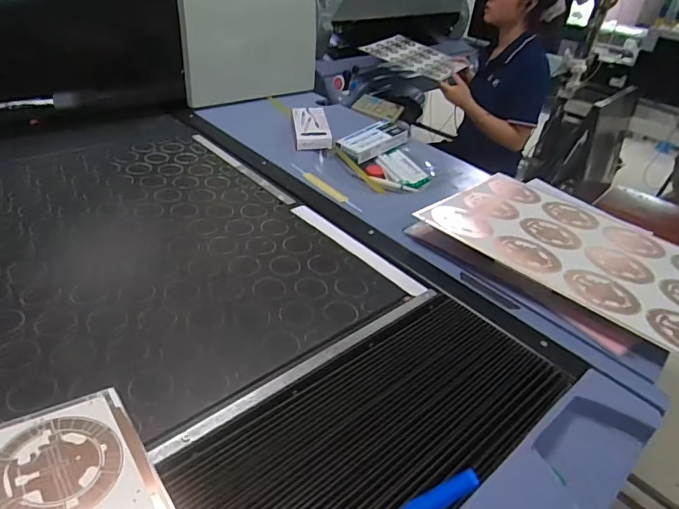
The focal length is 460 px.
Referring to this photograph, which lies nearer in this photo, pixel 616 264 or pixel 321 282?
pixel 321 282

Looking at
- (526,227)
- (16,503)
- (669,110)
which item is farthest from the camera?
(669,110)

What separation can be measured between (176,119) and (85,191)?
0.360m

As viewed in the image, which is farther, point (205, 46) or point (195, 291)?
point (205, 46)

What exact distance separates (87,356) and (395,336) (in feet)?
1.066

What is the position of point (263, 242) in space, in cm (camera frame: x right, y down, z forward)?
(-10.7, -1.6, 64.7)

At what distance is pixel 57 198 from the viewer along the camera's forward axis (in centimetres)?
67.9

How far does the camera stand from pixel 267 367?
1.545 feet

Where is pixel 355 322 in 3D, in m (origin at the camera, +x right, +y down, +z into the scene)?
(0.017, 0.079, 0.538)

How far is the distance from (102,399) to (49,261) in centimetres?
24.8

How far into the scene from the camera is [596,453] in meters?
0.462

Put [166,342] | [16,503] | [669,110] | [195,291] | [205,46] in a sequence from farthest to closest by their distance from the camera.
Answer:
[669,110]
[205,46]
[195,291]
[166,342]
[16,503]

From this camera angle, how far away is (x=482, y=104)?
1.690 meters

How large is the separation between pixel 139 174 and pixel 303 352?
0.471 meters

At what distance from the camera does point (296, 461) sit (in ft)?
1.303

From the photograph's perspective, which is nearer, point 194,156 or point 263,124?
point 194,156

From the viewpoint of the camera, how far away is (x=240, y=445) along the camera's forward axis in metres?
0.400

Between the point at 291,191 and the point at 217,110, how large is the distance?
412 millimetres

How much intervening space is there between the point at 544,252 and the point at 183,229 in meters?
0.507

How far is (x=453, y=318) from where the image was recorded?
0.568 m

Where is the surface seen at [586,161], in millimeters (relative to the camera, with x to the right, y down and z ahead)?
(1023, -390, 1998)

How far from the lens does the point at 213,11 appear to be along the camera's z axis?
0.976 meters

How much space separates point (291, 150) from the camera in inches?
36.74
